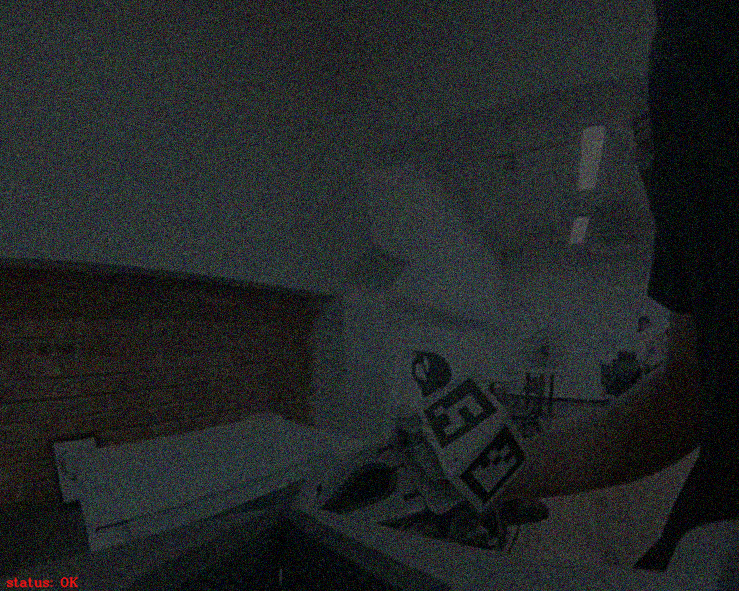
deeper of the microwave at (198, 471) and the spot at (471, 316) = spot at (471, 316)
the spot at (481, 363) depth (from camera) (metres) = 4.56
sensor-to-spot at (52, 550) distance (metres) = 0.24
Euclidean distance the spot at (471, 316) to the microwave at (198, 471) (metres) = 3.88
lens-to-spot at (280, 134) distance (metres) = 1.26
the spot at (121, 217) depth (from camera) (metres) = 0.64
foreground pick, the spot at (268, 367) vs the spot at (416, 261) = spot at (268, 367)
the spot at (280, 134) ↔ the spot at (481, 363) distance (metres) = 4.27
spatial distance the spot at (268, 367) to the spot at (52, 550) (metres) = 1.01
